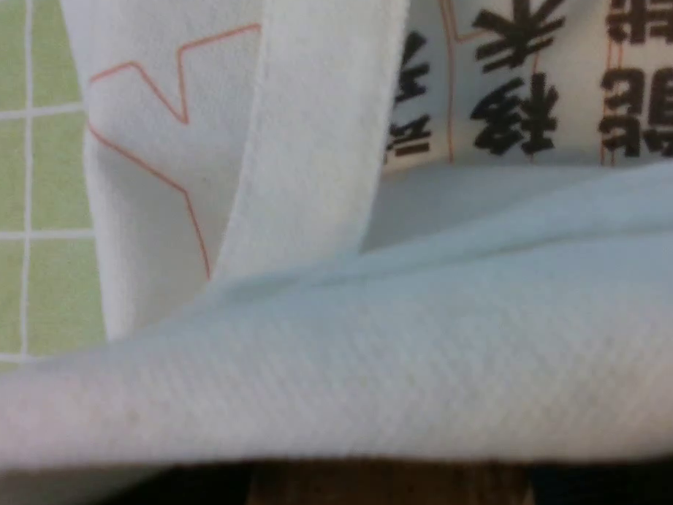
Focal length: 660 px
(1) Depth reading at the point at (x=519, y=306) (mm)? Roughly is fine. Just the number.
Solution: 72
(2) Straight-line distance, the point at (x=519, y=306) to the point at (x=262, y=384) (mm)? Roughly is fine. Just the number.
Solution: 29
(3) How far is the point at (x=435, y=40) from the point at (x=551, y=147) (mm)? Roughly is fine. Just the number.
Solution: 35
